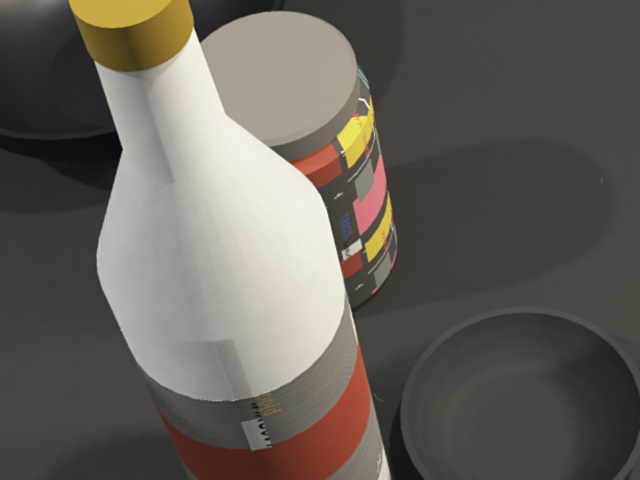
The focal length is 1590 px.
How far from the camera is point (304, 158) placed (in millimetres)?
624

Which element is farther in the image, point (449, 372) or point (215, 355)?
point (449, 372)

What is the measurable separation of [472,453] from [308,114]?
15.7 centimetres

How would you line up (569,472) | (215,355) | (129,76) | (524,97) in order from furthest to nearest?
(524,97) > (569,472) > (215,355) > (129,76)

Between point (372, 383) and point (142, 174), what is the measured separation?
0.25m

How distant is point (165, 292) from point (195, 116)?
0.06 m

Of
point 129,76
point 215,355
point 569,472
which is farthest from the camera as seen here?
point 569,472

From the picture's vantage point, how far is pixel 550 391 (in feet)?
2.19

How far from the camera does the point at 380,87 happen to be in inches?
30.98

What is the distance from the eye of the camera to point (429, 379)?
0.66 metres

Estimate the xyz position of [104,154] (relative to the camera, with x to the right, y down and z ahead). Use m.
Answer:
(-0.099, -0.039, 0.731)

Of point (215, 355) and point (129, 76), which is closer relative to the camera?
point (129, 76)

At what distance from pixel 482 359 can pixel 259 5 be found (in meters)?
0.23

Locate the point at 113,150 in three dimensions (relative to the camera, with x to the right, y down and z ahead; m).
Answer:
(-0.094, -0.041, 0.727)

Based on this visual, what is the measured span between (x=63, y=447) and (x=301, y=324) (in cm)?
22.7

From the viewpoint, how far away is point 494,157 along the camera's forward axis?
0.75 meters

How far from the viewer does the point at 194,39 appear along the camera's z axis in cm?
43.4

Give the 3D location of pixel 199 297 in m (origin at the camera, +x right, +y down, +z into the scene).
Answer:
(-0.036, 0.017, 0.480)

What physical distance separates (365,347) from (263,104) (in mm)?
133

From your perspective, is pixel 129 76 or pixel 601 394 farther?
pixel 601 394

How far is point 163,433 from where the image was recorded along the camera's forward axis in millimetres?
688

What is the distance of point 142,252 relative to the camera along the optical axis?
47.8 centimetres

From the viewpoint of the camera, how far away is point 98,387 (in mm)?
707
